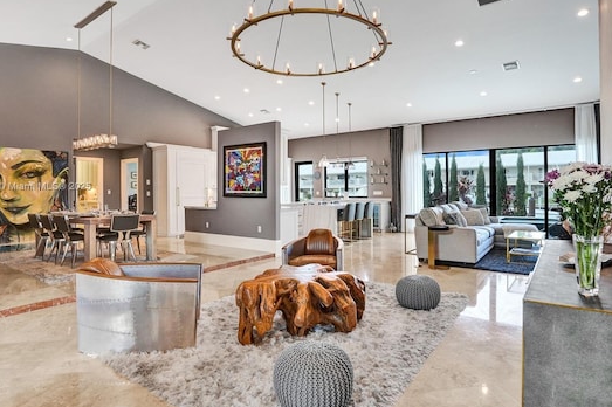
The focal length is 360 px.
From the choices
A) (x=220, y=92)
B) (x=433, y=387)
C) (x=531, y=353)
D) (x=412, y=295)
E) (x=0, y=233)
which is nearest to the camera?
(x=531, y=353)

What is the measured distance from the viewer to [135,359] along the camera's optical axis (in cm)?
276

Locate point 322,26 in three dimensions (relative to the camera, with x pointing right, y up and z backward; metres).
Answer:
(0.28, 2.98, -5.96)

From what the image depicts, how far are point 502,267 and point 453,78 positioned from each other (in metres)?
3.91

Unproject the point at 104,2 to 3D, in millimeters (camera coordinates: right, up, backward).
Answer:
(-3229, 3230, -5783)

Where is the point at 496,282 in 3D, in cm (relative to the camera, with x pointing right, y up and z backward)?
(252, -103, -476)

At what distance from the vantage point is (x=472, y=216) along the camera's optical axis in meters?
7.60

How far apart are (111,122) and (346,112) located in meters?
5.94

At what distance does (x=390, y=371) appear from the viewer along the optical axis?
2511mm

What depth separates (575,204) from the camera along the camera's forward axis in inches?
58.7

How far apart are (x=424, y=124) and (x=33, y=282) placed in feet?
30.6

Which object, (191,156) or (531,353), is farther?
(191,156)

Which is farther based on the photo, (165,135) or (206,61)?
(165,135)

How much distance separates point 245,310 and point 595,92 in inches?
331

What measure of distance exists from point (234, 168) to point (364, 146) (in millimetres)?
5040

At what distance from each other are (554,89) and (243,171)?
21.8 ft

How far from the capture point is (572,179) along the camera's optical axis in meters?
1.44

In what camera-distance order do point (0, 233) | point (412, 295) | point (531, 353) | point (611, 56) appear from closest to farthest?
point (531, 353) → point (611, 56) → point (412, 295) → point (0, 233)

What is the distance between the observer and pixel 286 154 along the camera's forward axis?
1186cm

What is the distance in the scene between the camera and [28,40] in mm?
7228

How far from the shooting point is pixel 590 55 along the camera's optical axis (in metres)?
5.93

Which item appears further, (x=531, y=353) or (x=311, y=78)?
(x=311, y=78)

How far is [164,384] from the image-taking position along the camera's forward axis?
241cm
